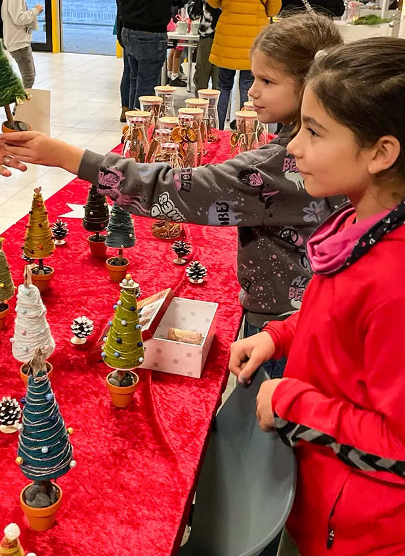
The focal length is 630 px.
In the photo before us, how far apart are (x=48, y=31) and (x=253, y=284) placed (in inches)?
422

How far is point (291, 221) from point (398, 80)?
614mm

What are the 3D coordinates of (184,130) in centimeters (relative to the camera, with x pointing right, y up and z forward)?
(-8, 61, 257)

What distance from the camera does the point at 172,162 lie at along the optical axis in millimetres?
2230

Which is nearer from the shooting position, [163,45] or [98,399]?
[98,399]

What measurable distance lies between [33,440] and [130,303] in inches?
14.3

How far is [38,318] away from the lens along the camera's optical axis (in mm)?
1295

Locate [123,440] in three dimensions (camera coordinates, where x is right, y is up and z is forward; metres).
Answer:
(-0.15, -0.31, 1.21)

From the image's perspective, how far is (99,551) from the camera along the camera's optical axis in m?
0.99

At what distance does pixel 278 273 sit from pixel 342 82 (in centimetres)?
74

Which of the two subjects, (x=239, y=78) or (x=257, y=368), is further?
(x=239, y=78)

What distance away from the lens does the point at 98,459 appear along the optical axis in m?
1.16

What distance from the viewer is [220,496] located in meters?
1.21

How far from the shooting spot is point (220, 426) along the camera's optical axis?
131cm

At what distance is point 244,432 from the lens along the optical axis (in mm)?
1215

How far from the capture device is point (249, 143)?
2.81 meters

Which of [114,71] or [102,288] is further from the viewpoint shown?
[114,71]

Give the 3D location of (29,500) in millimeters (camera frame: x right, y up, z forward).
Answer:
(-277, -356, 1010)

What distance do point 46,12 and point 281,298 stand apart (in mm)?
10933

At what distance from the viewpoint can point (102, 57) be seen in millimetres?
10775

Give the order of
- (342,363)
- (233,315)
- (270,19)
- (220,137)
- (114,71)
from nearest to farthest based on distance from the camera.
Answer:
(342,363), (233,315), (220,137), (270,19), (114,71)

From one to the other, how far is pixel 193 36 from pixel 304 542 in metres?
6.47

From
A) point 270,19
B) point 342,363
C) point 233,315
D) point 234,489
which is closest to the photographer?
point 342,363
